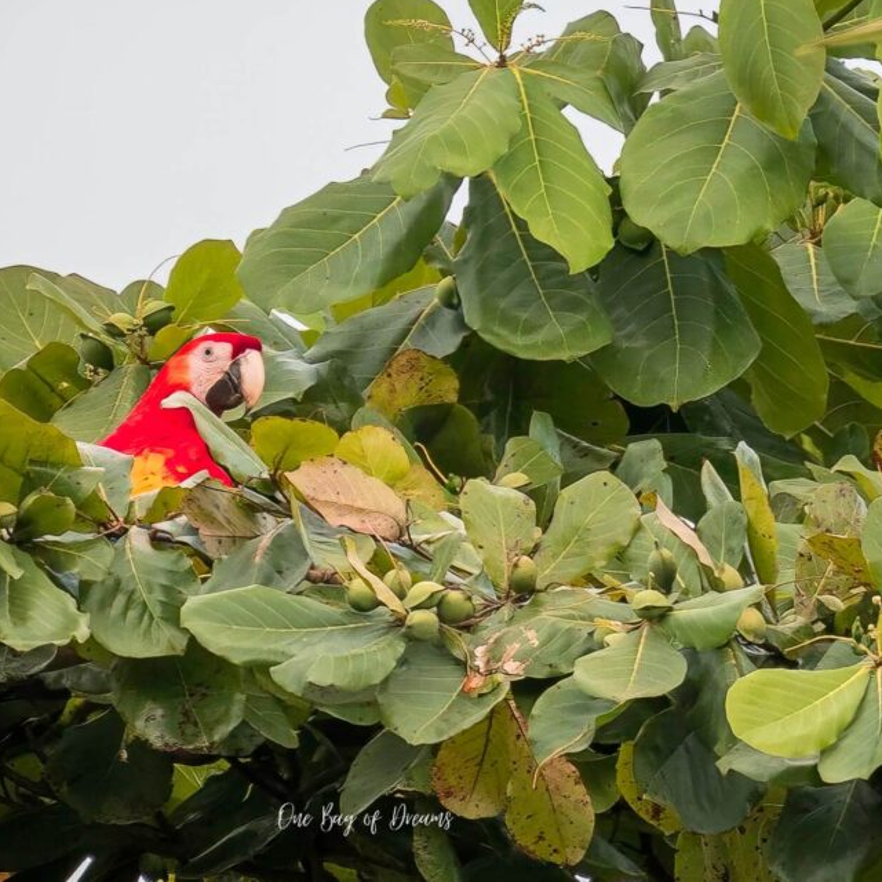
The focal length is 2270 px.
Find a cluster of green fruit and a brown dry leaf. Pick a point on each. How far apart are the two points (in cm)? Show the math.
Cluster of green fruit: pixel (416, 602), depth ≈ 241.5 cm
Brown dry leaf: pixel (350, 498), depth ≈ 251.6 cm
Gap in the image plane ≈ 13.0 cm
Depth gap = 251.6 - 241.5 = 10.1 cm
Distance = √(gap in the image plane² + depth gap²) = √(13.0² + 10.1²) = 16.5 cm
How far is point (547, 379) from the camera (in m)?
3.256
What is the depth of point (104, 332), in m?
3.256
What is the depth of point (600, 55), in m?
3.283
